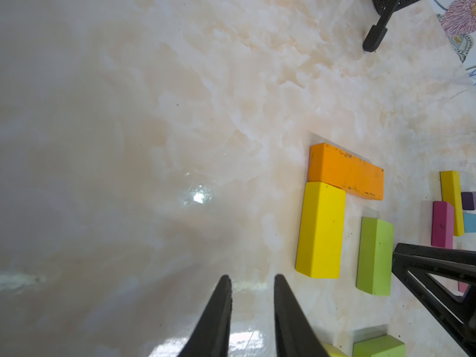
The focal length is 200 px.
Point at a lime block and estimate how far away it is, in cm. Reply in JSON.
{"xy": [374, 256], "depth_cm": 17.2}
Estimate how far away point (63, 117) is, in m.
0.082
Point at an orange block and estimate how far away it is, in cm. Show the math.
Position in the image: (346, 170)
Edges: (342, 189), (352, 154)
Size in pixels = sqrt((352 - 342)^2 + (189 - 154)^2) = 36 px
Actual size: about 2.9 cm
Distance from the camera = focal length * actual size / size in pixels = 200 * 2.9 / 36 = 16.1 cm
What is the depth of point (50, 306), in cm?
7.6
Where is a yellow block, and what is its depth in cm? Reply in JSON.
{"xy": [320, 231], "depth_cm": 13.7}
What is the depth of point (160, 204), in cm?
9.9
